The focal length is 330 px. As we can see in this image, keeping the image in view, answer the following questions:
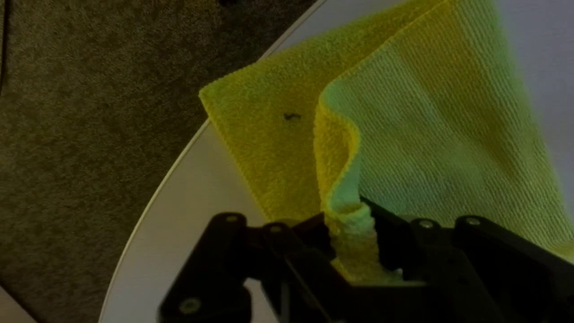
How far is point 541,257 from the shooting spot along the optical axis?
0.105 meters

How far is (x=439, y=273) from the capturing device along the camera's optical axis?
91 millimetres

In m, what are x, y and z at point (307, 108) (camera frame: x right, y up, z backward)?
(0.011, 0.031, -0.186)

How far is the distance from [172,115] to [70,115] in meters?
0.355

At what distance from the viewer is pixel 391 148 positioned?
18.2 cm

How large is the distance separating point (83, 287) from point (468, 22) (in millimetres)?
1633

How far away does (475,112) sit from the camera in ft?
0.554

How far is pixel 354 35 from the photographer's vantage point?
0.550 feet

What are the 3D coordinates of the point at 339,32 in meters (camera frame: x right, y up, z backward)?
(0.026, 0.067, -0.168)

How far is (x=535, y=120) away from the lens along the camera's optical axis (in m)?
0.168

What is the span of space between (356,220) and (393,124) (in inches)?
2.79

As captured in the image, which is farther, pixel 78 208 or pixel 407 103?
pixel 78 208

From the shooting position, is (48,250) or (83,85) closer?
(83,85)

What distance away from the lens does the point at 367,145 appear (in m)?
0.181

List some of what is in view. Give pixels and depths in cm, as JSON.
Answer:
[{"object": "short dark squiggle", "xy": [291, 116], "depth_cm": 18.8}, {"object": "towel", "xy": [448, 134], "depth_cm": 17.7}]

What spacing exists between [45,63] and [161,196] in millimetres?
1078

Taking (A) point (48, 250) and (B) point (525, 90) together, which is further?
(A) point (48, 250)

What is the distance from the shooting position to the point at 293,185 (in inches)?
8.19
